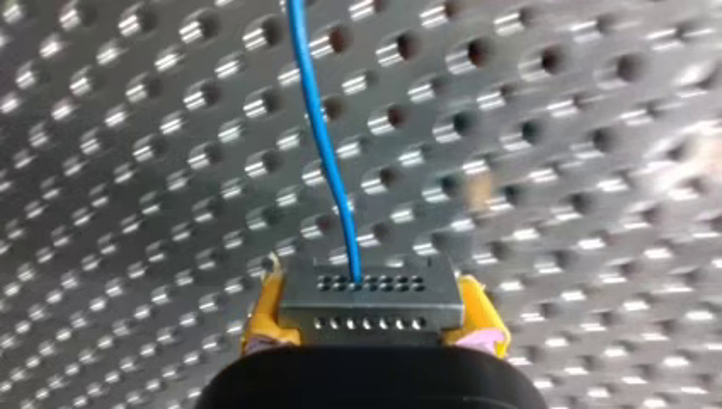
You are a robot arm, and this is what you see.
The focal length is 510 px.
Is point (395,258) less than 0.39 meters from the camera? Yes.
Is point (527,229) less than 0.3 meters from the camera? Yes.
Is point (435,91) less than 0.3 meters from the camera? Yes.
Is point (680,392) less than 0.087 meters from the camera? No.
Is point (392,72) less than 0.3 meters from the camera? Yes.
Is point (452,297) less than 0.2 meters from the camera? Yes.
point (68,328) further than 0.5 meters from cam No.
